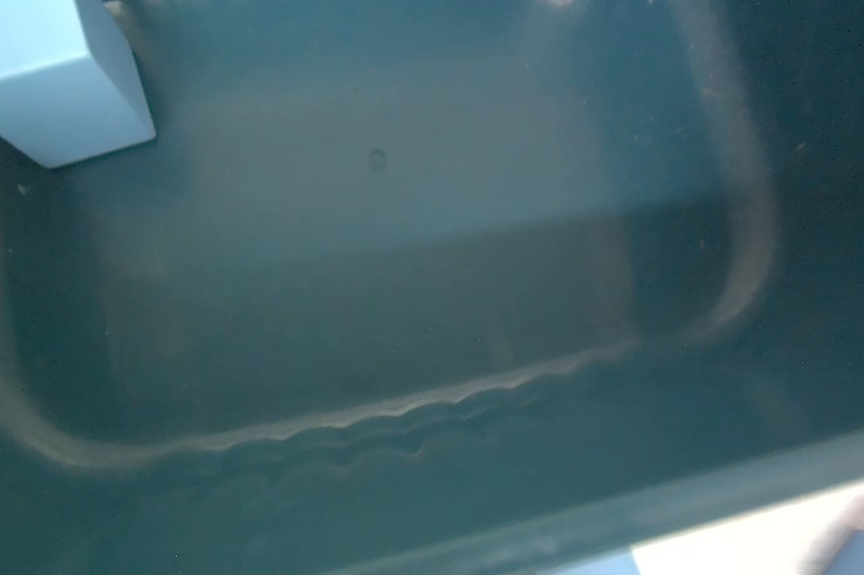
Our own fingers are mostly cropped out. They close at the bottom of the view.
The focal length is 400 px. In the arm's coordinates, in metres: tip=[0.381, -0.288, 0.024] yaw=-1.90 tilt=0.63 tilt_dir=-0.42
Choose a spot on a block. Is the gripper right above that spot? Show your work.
Block: pixel (30, 53)
Spot straight below the gripper: (385, 554)
Offset right in the image ≈ -0.074 m
Offset up in the image ≈ 0.102 m
Image right, in the arm's axes = (cos(yaw), sin(yaw)) = (cos(-1.90), sin(-1.90)) = (-0.323, -0.946)
Image up, in the arm's axes = (-sin(yaw), cos(yaw)) = (0.946, -0.323)
Move = offset right × image right + offset up × image up = -0.074 × (-0.323, -0.946) + 0.102 × (0.946, -0.323) = (0.120, 0.037) m
New position = tip + move = (0.381, -0.288) + (0.120, 0.037) = (0.501, -0.251) m
Distance to move = √(0.120² + 0.037²) = 0.126 m
Lined up (within 0.02 m)? 0.126 ≥ 0.02, so no
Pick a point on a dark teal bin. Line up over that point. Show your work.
Dark teal bin: pixel (512, 284)
Spot straight below the gripper: (385, 554)
Offset right in the image ≈ 0.035 m
Offset up in the image ≈ 0.068 m
Image right, in the arm's axes = (cos(yaw), sin(yaw)) = (cos(-1.90), sin(-1.90)) = (-0.323, -0.946)
Image up, in the arm's axes = (-sin(yaw), cos(yaw)) = (0.946, -0.323)
Move = offset right × image right + offset up × image up = 0.035 × (-0.323, -0.946) + 0.068 × (0.946, -0.323) = (0.053, -0.055) m
New position = tip + move = (0.381, -0.288) + (0.053, -0.055) = (0.434, -0.343) m
Distance to move = √(0.053² + (-0.055)²) = 0.076 m
Lined up before the move (within 0.02 m)? 0.076 ≥ 0.02, so no
